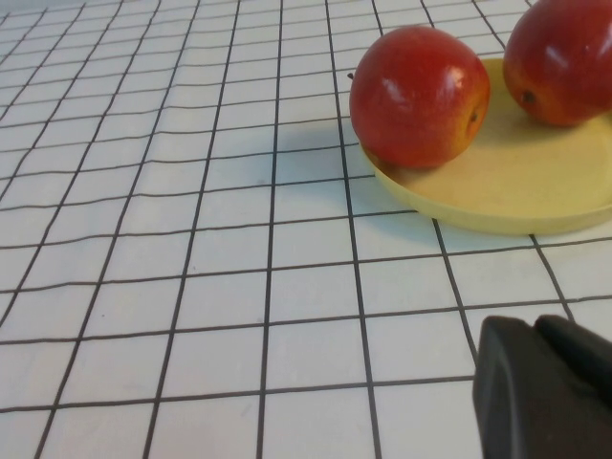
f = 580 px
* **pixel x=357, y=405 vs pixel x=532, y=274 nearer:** Pixel x=357, y=405
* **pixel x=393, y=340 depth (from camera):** 27.6 cm
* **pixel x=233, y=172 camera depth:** 39.9 cm
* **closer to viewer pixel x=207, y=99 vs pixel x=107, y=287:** Pixel x=107, y=287
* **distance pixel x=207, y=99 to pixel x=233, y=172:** 11.4 cm
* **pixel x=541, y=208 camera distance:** 32.9 cm
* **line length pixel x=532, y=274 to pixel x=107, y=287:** 23.0 cm
